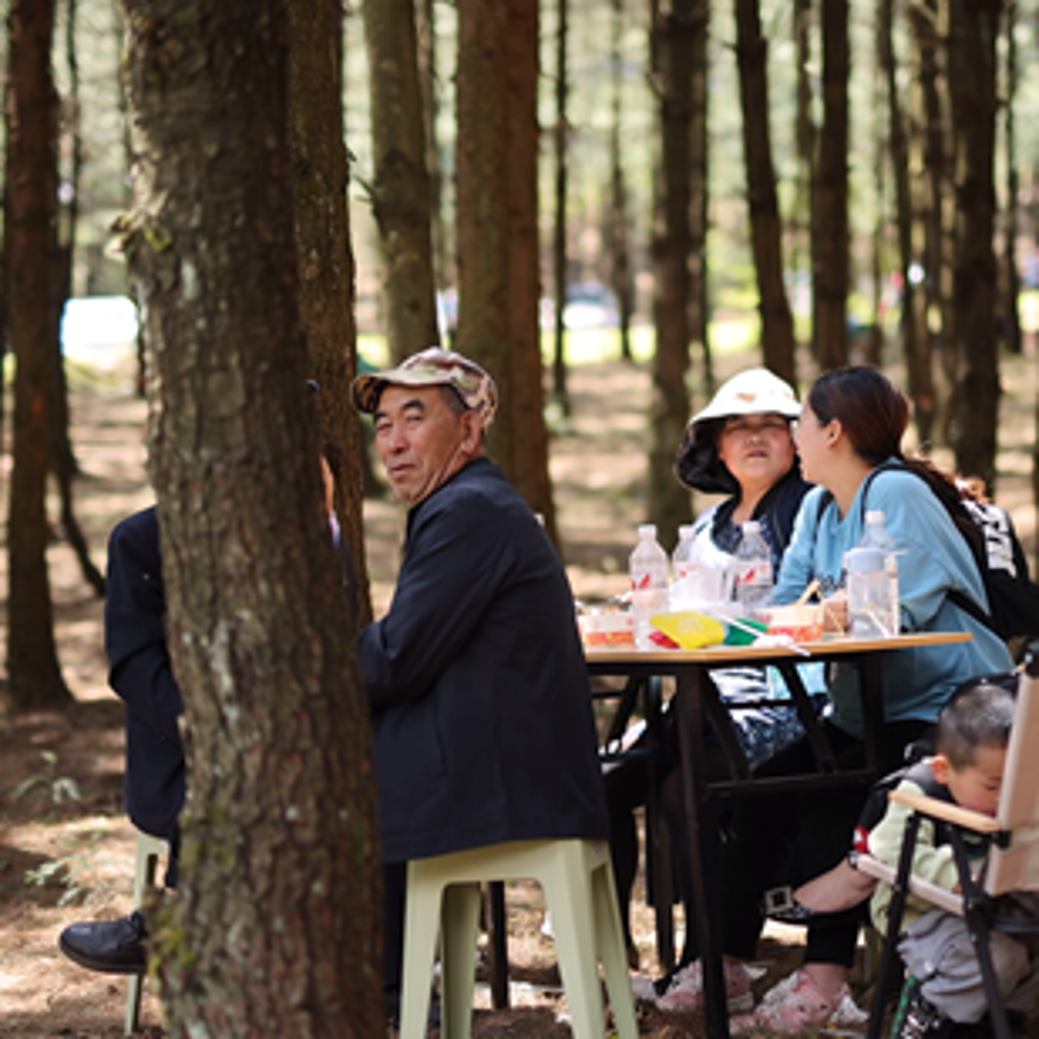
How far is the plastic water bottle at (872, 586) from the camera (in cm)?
511.7
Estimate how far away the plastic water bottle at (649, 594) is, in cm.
551.4
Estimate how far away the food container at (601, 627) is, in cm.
526.6
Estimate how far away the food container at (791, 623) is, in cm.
502.0
